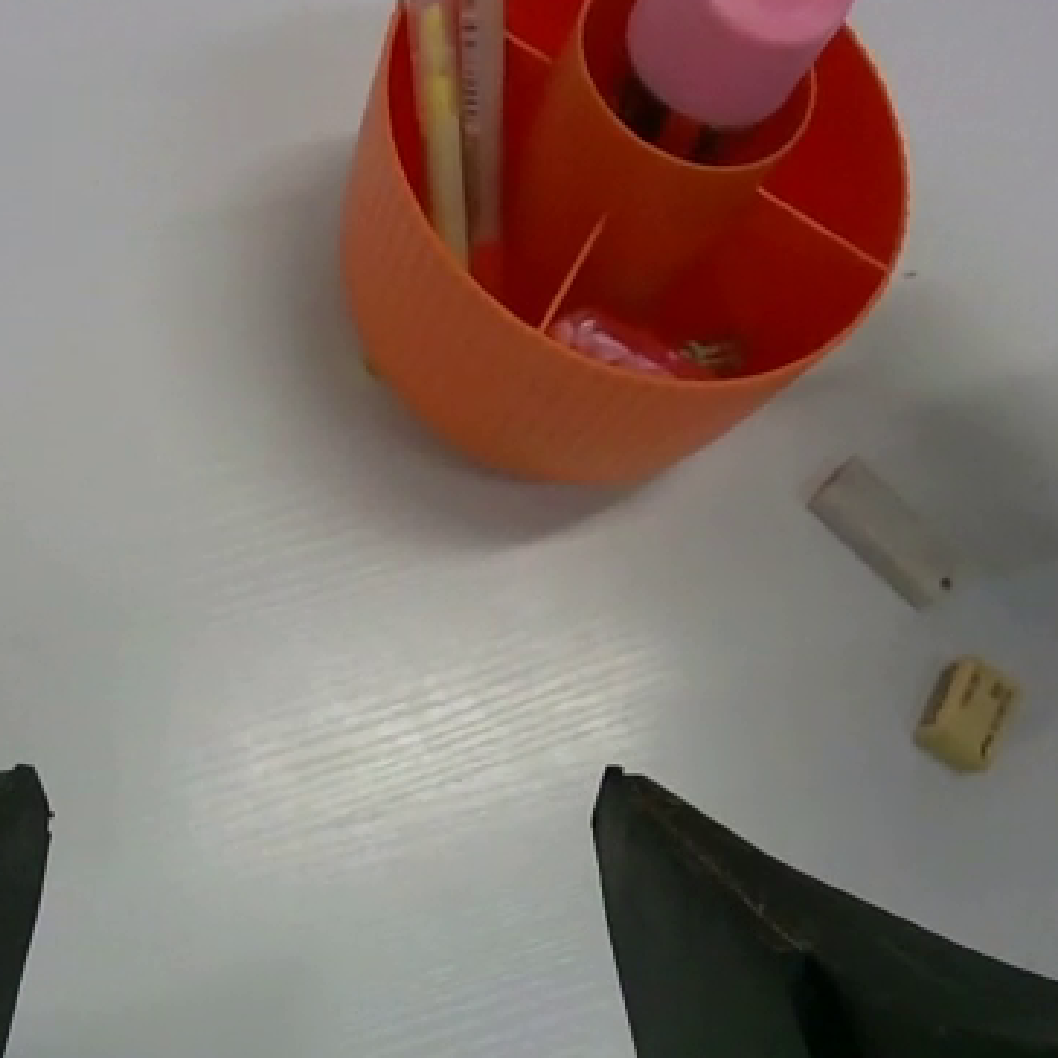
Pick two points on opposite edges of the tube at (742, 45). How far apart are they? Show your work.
Real span ≈ 4.4 cm
Edge pixels: (626, 45), (826, 45)
Span in pixels = 826 - 626 = 200 px
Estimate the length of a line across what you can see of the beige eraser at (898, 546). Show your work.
Real span ≈ 5.6 cm
Edge pixels: (828, 477), (946, 594)
Span in pixels = sqrt((946 - 828)^2 + (594 - 477)^2) = 166 px
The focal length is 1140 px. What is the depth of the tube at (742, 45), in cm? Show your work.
Depth = focal length * real span / span in pixels = 1140 * 4.4 / 200 = 25.1 cm
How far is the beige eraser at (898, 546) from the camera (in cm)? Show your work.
Depth = focal length * real span / span in pixels = 1140 * 5.6 / 166 = 38.5 cm
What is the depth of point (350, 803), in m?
0.335
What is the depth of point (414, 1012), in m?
0.324
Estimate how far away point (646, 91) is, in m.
0.267
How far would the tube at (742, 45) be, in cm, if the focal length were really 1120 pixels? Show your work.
Depth = focal length * real span / span in pixels = 1120 * 4.4 / 200 = 24.6 cm
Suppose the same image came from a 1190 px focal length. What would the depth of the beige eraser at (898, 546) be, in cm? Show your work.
Depth = focal length * real span / span in pixels = 1190 * 5.6 / 166 = 40.1 cm
